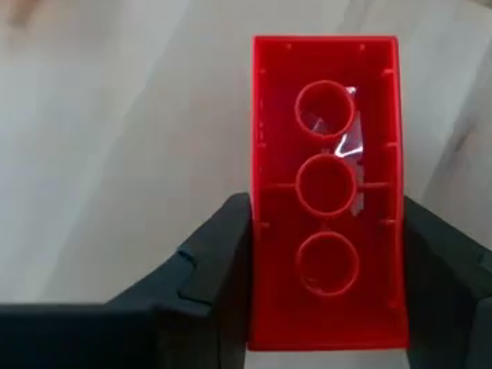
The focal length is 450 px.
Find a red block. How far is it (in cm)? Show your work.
Position in the image: (327, 135)
Edges: (328, 36), (328, 349)
Size in pixels = 349 − 36 = 313 px
Real size ≈ 6.2 cm
Depth = focal length × real size ÷ size in pixels = 450 × 6.2 ÷ 313 = 8.9 cm
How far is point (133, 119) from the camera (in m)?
0.136
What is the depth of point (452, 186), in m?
0.129
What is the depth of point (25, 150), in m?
0.136
